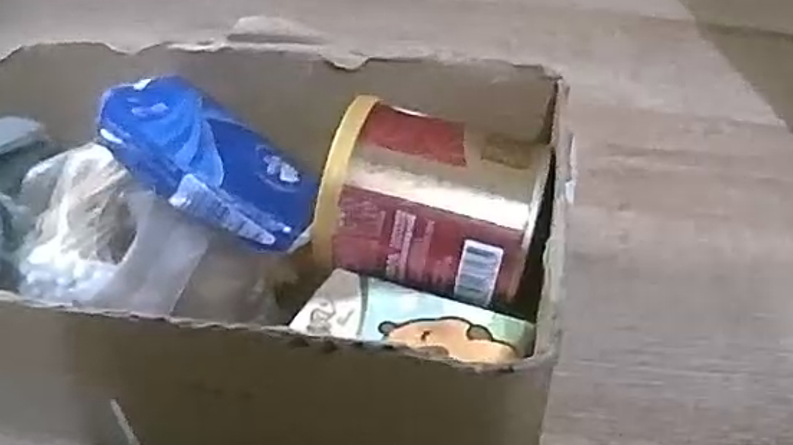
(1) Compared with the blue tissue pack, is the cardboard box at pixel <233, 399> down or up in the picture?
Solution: Down
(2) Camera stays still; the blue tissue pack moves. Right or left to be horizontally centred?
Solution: Right
